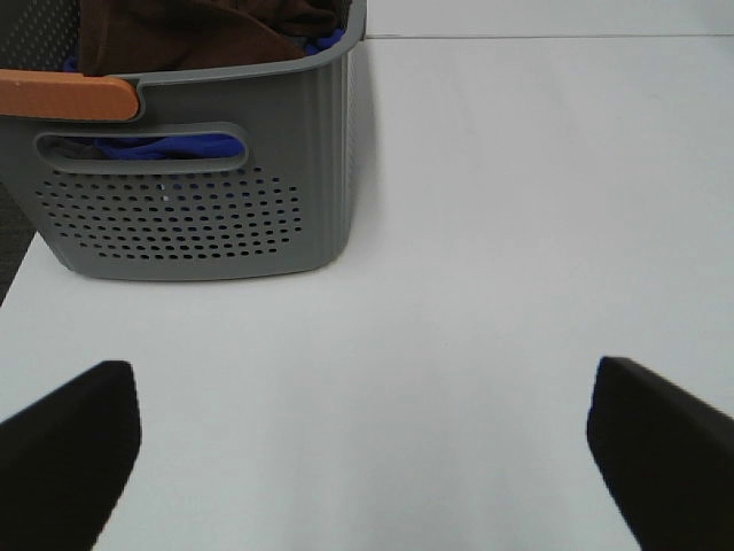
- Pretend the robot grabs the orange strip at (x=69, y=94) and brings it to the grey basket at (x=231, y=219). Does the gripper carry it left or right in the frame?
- Right.
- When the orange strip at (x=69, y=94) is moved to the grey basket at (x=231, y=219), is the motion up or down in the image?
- Down.
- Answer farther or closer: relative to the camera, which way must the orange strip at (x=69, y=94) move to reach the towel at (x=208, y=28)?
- Farther.
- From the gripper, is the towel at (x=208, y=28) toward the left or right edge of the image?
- Left.
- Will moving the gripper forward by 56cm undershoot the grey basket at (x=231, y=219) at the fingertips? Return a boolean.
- False
